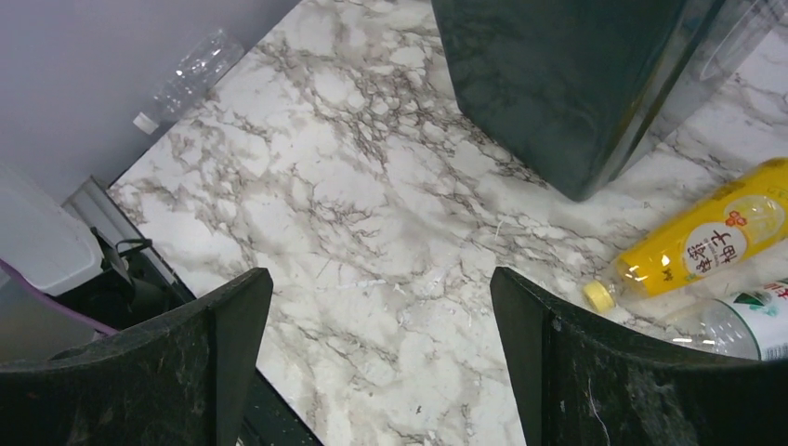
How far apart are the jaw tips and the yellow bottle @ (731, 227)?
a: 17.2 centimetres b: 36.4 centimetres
b
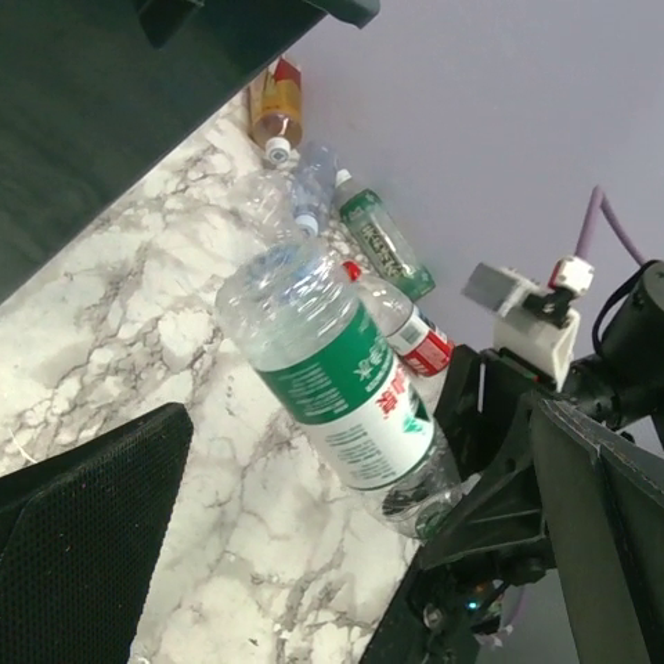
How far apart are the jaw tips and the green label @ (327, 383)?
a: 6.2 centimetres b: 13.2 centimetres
b
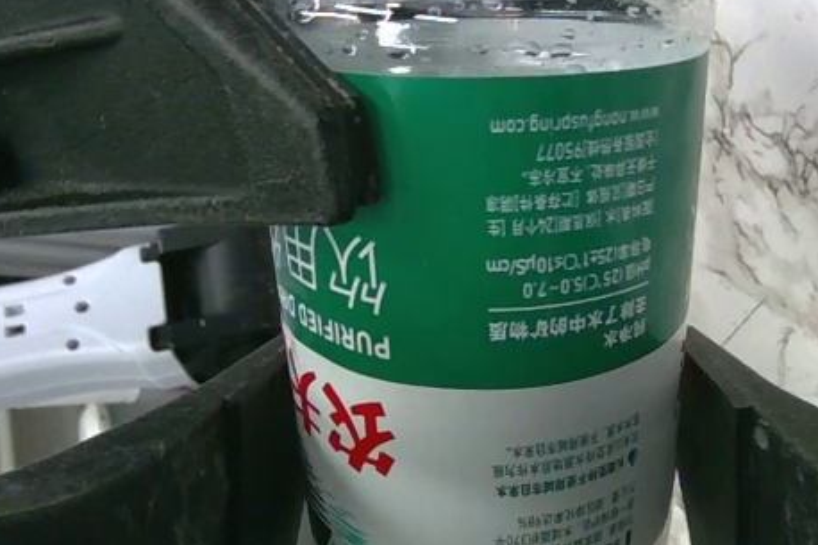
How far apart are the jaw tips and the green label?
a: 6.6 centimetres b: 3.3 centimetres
a
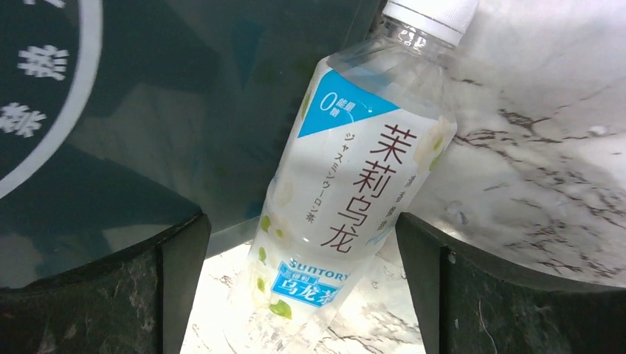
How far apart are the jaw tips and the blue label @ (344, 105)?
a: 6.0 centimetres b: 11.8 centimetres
a
